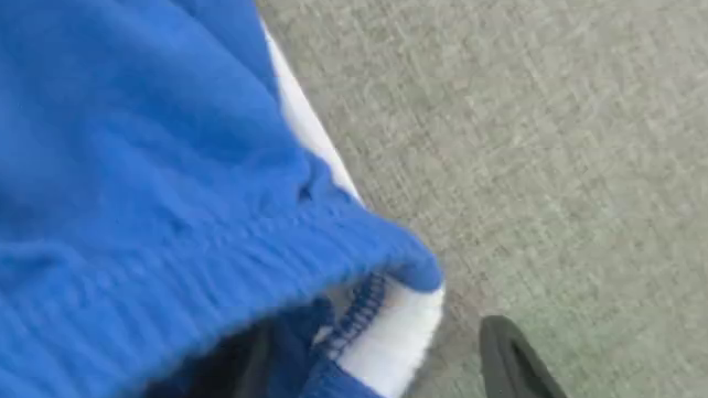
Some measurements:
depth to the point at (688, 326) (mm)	136
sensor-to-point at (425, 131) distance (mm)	124
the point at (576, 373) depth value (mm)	128
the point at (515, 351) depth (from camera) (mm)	90
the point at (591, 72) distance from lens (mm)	134
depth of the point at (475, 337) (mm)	121
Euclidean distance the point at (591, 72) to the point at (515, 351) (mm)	79
